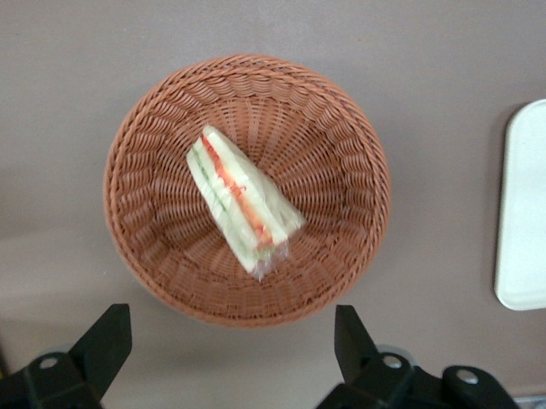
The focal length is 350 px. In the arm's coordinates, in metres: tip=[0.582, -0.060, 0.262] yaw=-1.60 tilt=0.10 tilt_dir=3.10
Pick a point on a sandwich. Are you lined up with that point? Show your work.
Sandwich: at (242, 204)
Spot straight below the gripper: (246, 215)
Error right in the image: about -0.004 m
Error up in the image: about 0.008 m
Image right, in the arm's axes = (cos(yaw), sin(yaw)) = (cos(-1.60), sin(-1.60)) = (-0.029, -1.000)
Image up, in the arm's axes = (-sin(yaw), cos(yaw)) = (1.000, -0.029)
Move = error right * image right + error up * image up = -0.004 * (-0.029, -1.000) + 0.008 * (1.000, -0.029) = (0.008, 0.004) m
New position = tip + move = (0.582, -0.060) + (0.008, 0.004) = (0.590, -0.056) m
Length of the move = sqrt(0.008^2 + 0.004^2) = 0.009 m
Lined up (within 0.02 m)? 0.009 < 0.02, so yes
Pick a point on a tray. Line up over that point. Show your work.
Tray: at (521, 212)
Spot straight below the gripper: (246, 215)
Error right in the image: about 0.326 m
Error up in the image: about -0.035 m
Image right, in the arm's axes = (cos(yaw), sin(yaw)) = (cos(-1.60), sin(-1.60)) = (-0.029, -1.000)
Image up, in the arm's axes = (-sin(yaw), cos(yaw)) = (1.000, -0.029)
Move = error right * image right + error up * image up = 0.326 * (-0.029, -1.000) + (-0.035) * (1.000, -0.029) = (-0.044, -0.325) m
New position = tip + move = (0.582, -0.060) + (-0.044, -0.325) = (0.538, -0.385) m
Length of the move = sqrt((-0.044)^2 + (-0.325)^2) = 0.328 m
Already lined up (within 0.02 m)? 0.328 >= 0.02, so no
